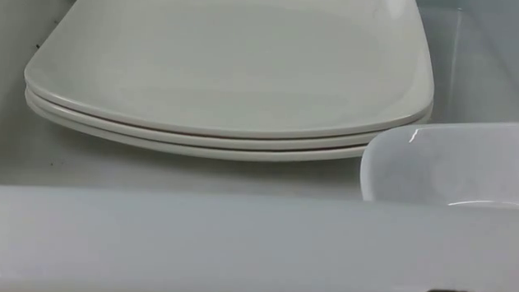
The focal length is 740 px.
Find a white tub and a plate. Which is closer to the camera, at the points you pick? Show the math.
White tub: at (136, 291), depth ≈ 14.0 cm
Plate: at (220, 53), depth ≈ 49.9 cm
Depths: 14.0 < 49.9
Closer: white tub
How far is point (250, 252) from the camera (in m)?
0.144
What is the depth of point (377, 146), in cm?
32.1
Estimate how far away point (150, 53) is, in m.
0.496
